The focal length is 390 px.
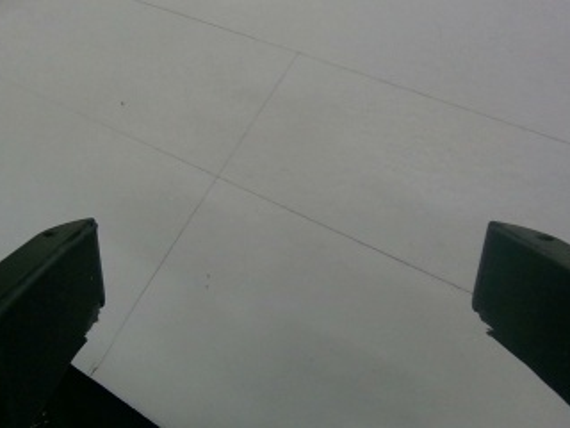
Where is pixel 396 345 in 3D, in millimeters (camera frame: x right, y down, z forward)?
(46, 55, 166)

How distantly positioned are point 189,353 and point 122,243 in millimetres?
64

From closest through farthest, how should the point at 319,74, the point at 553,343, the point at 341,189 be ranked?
1. the point at 553,343
2. the point at 341,189
3. the point at 319,74

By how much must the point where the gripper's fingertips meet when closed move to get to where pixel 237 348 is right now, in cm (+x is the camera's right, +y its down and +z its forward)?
(-1.9, 5.1, 5.3)

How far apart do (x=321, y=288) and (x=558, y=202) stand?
11.8 centimetres

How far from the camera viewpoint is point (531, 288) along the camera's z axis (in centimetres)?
8.3

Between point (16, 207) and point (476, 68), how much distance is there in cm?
26.1

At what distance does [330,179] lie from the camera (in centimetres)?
19.7

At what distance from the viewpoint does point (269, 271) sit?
0.179 meters

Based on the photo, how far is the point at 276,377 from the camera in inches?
6.34

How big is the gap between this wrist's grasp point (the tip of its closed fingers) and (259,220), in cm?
7.7

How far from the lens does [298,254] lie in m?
0.182

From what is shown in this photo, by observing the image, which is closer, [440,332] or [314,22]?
[440,332]

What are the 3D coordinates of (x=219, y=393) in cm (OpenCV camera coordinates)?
(-2.7, 7.4, 15.8)

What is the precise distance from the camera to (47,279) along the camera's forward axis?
66 mm

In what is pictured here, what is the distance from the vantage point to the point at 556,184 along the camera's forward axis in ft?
0.639

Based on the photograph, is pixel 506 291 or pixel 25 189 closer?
pixel 506 291

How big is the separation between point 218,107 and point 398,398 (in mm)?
167

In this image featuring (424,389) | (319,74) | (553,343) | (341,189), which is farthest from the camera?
(319,74)

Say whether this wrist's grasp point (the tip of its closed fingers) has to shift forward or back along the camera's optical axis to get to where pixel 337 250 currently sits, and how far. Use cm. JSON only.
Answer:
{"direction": "forward", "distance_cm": 7.0}

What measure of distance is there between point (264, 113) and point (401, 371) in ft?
0.469

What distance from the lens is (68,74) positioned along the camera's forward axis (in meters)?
0.228

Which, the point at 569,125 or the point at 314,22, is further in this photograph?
the point at 314,22

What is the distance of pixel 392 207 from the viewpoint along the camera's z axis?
0.626 ft

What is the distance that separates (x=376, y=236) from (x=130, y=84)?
16.5cm

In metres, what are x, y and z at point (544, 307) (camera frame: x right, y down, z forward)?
(0.051, 0.018, 0.080)

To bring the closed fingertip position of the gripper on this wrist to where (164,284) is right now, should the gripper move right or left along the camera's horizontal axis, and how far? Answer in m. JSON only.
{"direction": "left", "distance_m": 0.055}
